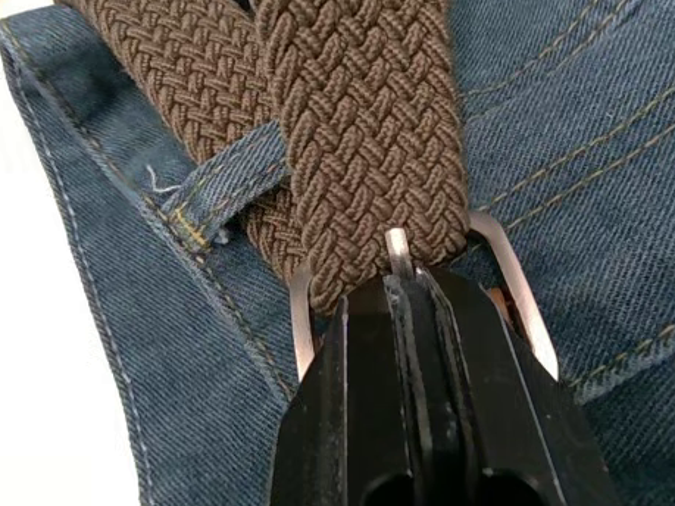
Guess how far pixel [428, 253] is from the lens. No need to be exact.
Roughly 4 in.
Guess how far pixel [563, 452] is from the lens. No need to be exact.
Roughly 2 in.
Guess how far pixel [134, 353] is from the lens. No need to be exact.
Roughly 5 in.
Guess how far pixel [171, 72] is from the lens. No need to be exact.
Roughly 5 in.
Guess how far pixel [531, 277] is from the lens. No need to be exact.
Roughly 4 in.
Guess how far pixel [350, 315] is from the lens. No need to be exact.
Roughly 3 in.
